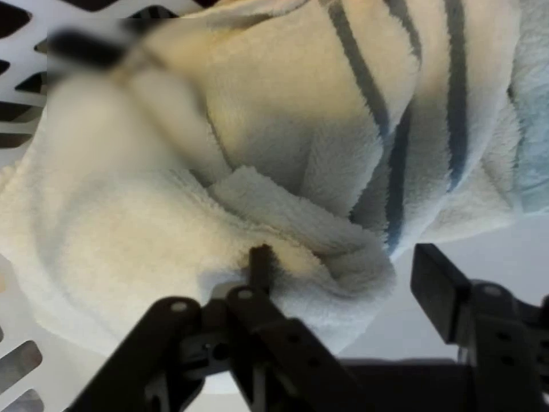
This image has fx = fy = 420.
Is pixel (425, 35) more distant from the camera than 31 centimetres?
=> no
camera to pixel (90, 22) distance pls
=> roughly 16.9 centimetres
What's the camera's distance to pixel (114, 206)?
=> roughly 17.2 centimetres
